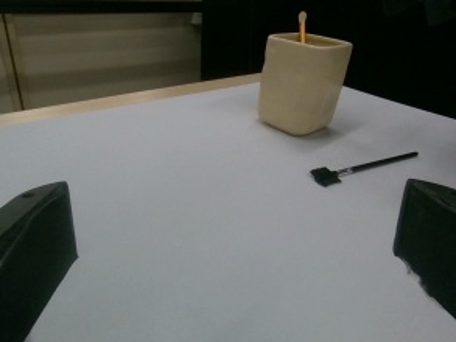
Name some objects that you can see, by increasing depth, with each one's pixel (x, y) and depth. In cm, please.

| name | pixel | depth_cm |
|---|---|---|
| black brush | [326, 177] | 33.6 |
| beige ceramic cup | [301, 84] | 38.9 |

